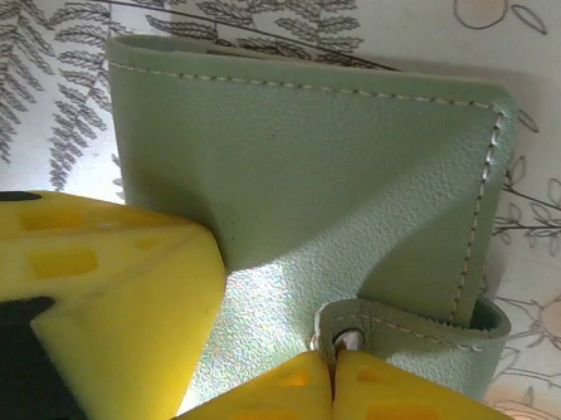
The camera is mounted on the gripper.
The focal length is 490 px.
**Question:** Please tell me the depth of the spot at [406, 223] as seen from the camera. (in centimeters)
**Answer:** 8

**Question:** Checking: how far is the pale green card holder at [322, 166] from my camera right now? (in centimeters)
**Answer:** 8

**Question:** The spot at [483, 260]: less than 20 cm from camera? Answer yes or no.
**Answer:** yes

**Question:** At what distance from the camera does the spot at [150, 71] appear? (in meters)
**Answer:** 0.09

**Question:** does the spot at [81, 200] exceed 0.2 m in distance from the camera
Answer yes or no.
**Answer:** no

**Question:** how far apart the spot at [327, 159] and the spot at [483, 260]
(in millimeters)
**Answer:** 32

